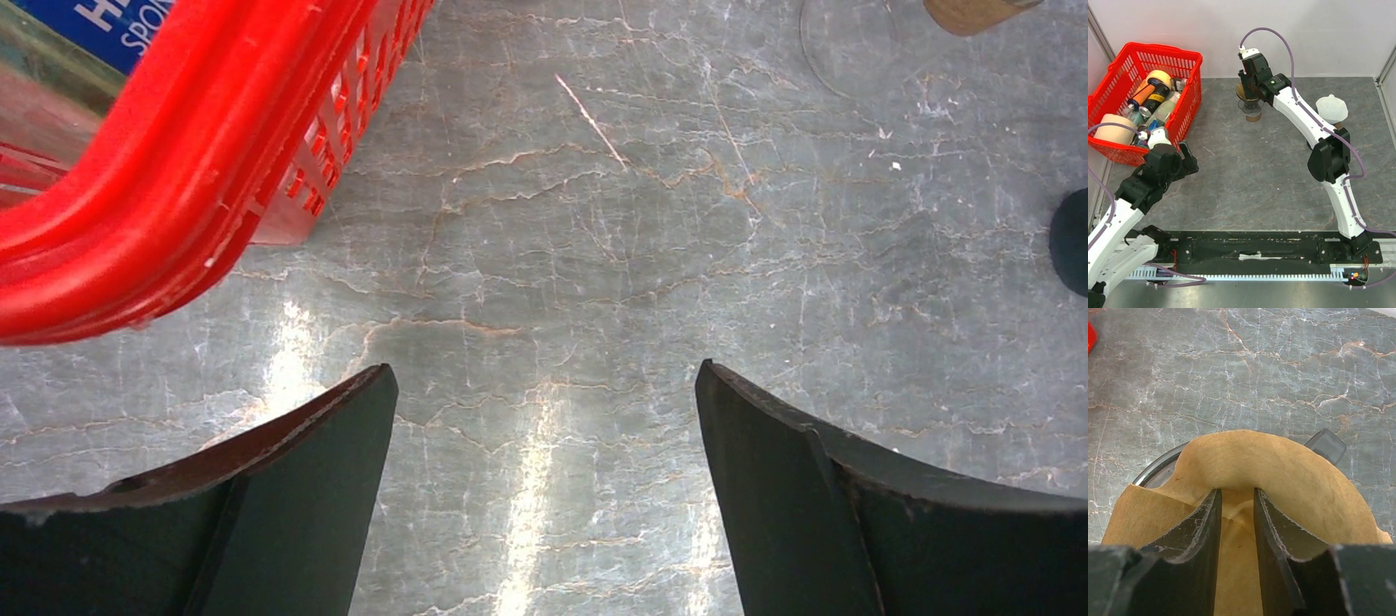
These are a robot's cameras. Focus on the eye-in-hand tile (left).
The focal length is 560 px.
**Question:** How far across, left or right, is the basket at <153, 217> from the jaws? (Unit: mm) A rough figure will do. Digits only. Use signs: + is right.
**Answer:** -39

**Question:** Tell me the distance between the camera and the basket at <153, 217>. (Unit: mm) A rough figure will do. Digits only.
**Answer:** 56

